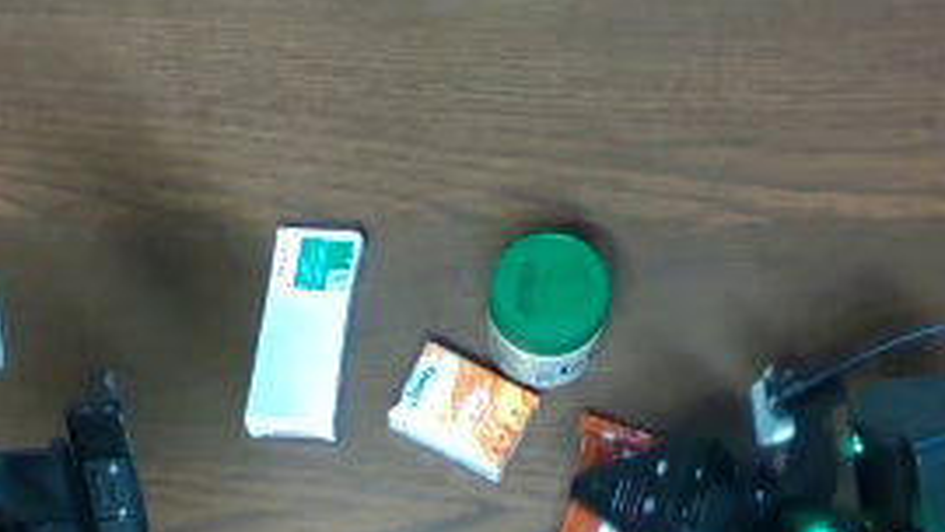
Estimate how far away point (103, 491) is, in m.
0.618
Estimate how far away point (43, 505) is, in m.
0.596
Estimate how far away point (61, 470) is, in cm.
58.7
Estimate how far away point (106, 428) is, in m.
0.611
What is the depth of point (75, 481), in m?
0.590
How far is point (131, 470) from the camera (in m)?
0.613
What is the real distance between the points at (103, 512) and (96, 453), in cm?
2.5
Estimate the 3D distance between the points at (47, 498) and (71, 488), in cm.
1.1
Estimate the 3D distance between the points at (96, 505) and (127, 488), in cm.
1.6
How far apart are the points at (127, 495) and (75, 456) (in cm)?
3.6
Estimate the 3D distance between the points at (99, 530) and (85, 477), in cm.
2.6
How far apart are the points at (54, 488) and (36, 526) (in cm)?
2.0
